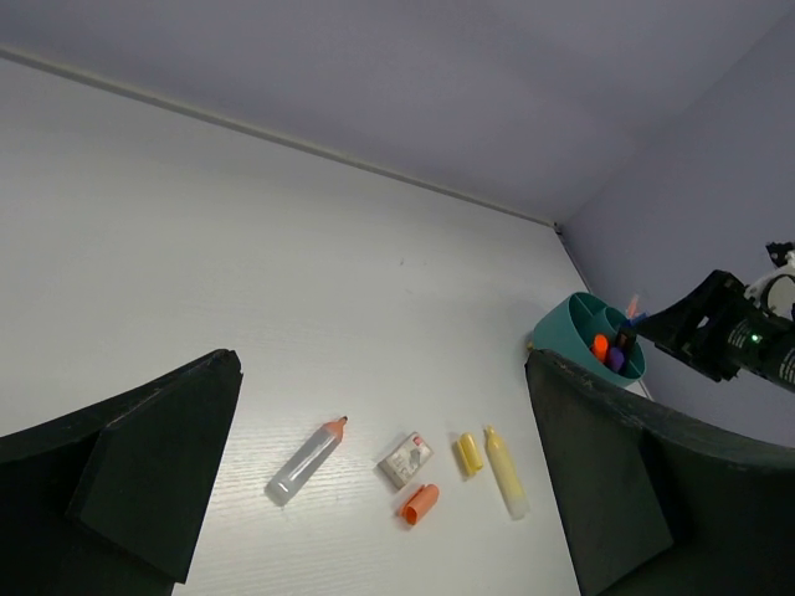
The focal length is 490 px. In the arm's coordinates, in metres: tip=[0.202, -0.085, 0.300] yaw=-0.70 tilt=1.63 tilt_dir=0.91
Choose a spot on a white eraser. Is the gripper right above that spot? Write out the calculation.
White eraser: at (404, 462)
Spot straight below the gripper: (180, 578)
Gap right in the picture: about 0.177 m
Gap up in the picture: about 0.124 m
Picture right, in the arm's axes = (cos(yaw), sin(yaw)) = (cos(-0.70), sin(-0.70)) = (0.765, -0.644)
Picture up, in the arm's axes = (-sin(yaw), cos(yaw)) = (0.644, 0.765)
Move = gap right * picture right + gap up * picture up = 0.177 * (0.765, -0.644) + 0.124 * (0.644, 0.765) = (0.215, -0.019) m
Target = tip + move = (0.202, -0.085) + (0.215, -0.019) = (0.417, -0.104) m
Distance to move = sqrt(0.215^2 + (-0.019)^2) = 0.216 m
Lined up (within 0.02 m)? 0.216 >= 0.02, so no
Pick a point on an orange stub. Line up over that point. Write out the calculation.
Orange stub: at (424, 499)
Spot straight below the gripper: (180, 578)
Gap right in the picture: about 0.197 m
Gap up in the picture: about 0.090 m
Picture right, in the arm's axes = (cos(yaw), sin(yaw)) = (cos(-0.70), sin(-0.70)) = (0.765, -0.644)
Picture up, in the arm's axes = (-sin(yaw), cos(yaw)) = (0.644, 0.765)
Move = gap right * picture right + gap up * picture up = 0.197 * (0.765, -0.644) + 0.090 * (0.644, 0.765) = (0.209, -0.058) m
Target = tip + move = (0.202, -0.085) + (0.209, -0.058) = (0.411, -0.143) m
Distance to move = sqrt(0.209^2 + (-0.058)^2) = 0.217 m
Lined up before the move (within 0.02 m)? 0.217 >= 0.02, so no
